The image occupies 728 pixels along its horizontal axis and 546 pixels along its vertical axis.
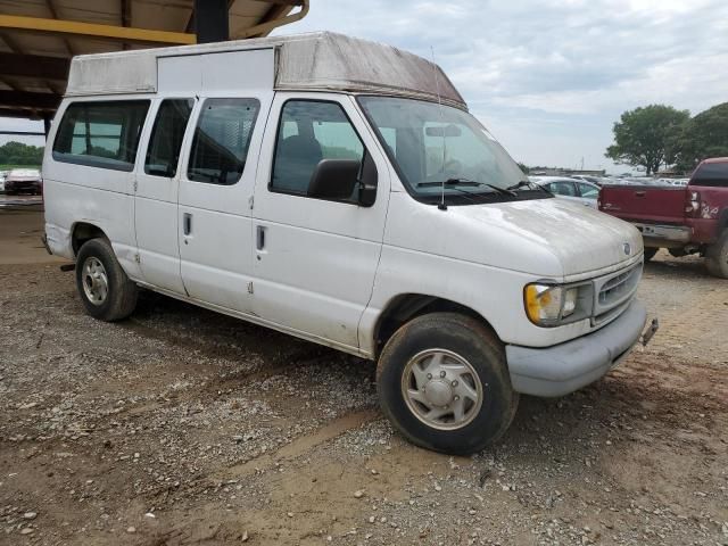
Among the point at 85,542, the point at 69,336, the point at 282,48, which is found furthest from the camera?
the point at 69,336

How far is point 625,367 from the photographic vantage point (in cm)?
498

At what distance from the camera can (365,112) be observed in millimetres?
3668

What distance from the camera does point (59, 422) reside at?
3.72 metres

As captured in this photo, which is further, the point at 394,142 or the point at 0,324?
the point at 0,324

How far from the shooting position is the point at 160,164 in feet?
16.0

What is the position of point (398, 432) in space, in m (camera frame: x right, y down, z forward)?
(0.22, 1.01, 3.73)

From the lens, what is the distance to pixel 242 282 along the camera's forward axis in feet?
14.1

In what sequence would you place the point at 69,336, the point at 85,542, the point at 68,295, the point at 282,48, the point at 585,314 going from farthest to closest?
1. the point at 68,295
2. the point at 69,336
3. the point at 282,48
4. the point at 585,314
5. the point at 85,542

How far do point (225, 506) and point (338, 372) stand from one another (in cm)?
187

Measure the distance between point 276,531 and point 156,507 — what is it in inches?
24.8

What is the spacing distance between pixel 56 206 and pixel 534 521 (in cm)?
537

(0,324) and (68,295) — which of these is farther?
(68,295)

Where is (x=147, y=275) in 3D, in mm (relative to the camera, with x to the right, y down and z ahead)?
(-1900, 25, 5188)

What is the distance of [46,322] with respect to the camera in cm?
573

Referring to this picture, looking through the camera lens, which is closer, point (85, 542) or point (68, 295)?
point (85, 542)

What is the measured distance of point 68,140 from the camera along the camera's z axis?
5859 mm

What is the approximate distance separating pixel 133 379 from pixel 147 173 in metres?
1.73

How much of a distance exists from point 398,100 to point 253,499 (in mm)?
2630

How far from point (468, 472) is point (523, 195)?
1859 mm

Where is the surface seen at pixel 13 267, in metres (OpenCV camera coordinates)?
(-4.95, -0.07, 8.34)

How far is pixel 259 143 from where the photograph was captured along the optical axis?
13.5ft

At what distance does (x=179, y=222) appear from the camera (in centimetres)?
471
